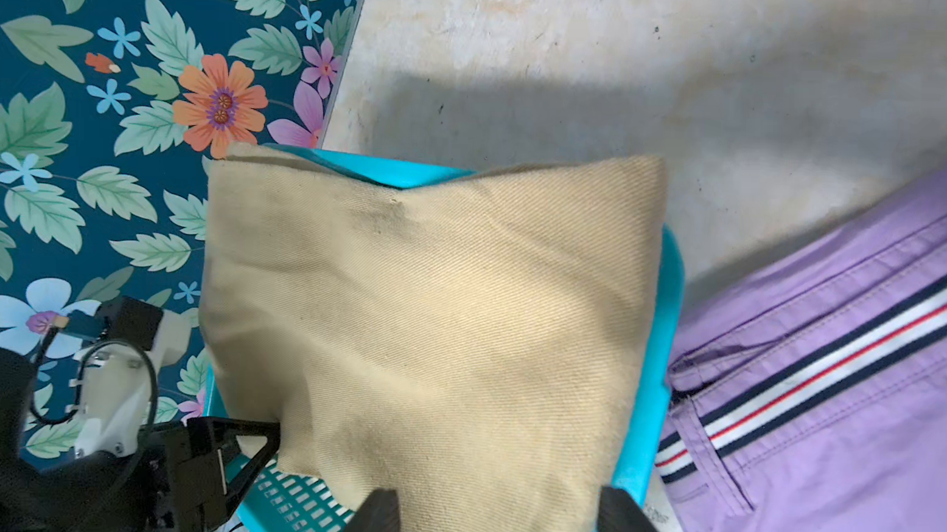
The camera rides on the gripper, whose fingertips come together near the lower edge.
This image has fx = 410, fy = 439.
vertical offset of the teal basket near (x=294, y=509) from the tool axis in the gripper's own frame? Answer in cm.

18.2 cm down.

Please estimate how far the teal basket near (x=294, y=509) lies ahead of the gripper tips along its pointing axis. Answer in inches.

Around 5.2 in.

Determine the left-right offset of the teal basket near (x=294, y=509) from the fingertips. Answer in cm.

13.4 cm left.

